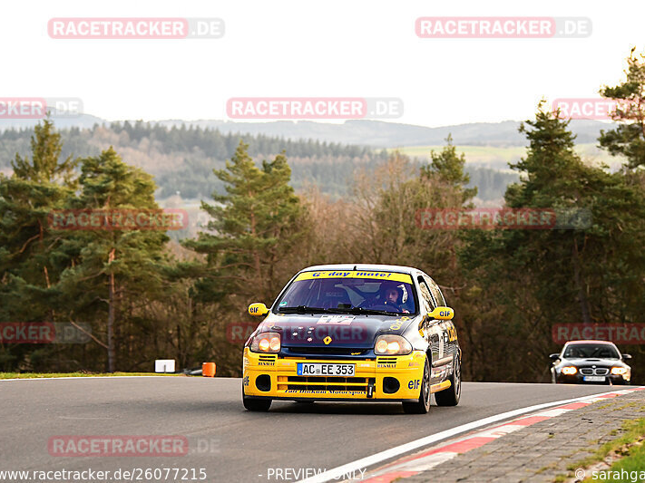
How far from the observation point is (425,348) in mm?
12038

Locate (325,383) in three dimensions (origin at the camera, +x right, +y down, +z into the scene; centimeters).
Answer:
(3, 155, 1157)

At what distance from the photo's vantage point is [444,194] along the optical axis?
69.7 metres

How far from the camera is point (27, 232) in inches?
3051

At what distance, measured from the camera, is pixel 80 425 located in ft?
33.4

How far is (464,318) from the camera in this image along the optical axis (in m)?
66.4

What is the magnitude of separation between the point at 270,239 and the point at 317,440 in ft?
184

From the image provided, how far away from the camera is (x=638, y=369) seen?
190 ft

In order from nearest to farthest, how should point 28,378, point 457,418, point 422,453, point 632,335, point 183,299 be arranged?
1. point 422,453
2. point 457,418
3. point 28,378
4. point 632,335
5. point 183,299

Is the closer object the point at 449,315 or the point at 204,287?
the point at 449,315

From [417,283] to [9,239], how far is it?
224 feet

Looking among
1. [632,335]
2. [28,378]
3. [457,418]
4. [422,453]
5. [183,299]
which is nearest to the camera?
[422,453]

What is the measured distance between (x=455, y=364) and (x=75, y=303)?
188 feet

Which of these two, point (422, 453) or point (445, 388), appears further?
point (445, 388)

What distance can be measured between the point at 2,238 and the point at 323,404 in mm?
67771

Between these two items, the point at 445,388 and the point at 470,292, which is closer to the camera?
the point at 445,388

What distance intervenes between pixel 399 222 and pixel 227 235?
561 inches

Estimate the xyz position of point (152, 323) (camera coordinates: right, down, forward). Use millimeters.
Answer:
(-11596, 5581, 72687)

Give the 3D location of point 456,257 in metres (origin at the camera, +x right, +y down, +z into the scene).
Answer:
(7.75, 0.94, 61.51)

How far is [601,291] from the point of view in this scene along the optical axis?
198 feet

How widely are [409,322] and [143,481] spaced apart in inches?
219

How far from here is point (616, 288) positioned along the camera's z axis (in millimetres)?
59498

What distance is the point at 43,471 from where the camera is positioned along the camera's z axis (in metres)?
7.45
